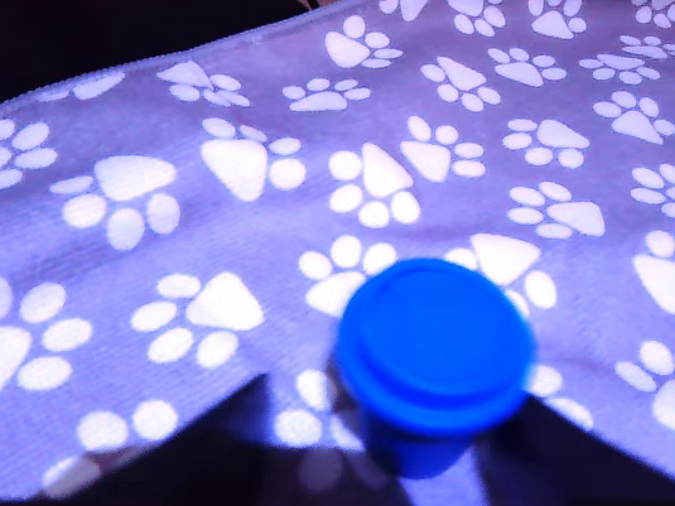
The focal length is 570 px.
| the point at (x=599, y=366) distance from lens | 14.4 centimetres |
| the point at (x=646, y=346) distance to camera | 15.0 centimetres |
| line length the point at (x=87, y=439) to the point at (x=116, y=388) | 1.3 centimetres |
